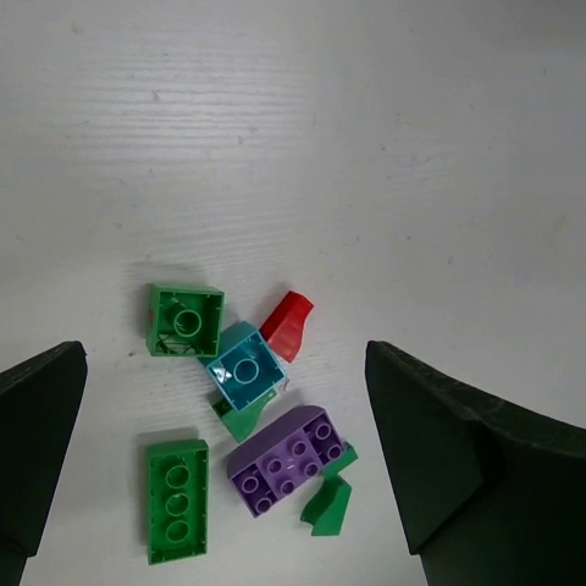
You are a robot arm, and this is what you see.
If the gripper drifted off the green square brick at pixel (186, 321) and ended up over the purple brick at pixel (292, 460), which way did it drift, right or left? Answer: right
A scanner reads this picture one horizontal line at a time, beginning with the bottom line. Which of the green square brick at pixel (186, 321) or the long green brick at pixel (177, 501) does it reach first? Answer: the long green brick
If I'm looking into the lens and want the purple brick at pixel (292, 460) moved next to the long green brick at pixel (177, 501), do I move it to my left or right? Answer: right
